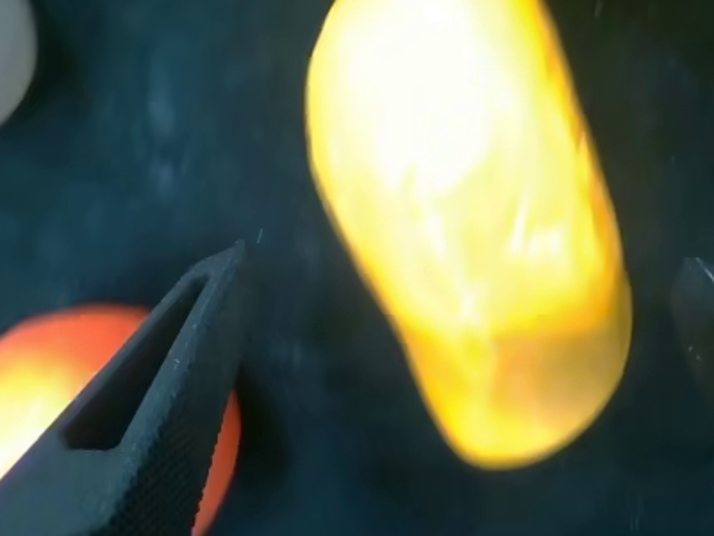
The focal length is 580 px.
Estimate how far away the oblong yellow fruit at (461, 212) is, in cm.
11.9
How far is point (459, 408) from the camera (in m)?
0.132
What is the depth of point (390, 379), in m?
0.175
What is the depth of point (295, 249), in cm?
16.2
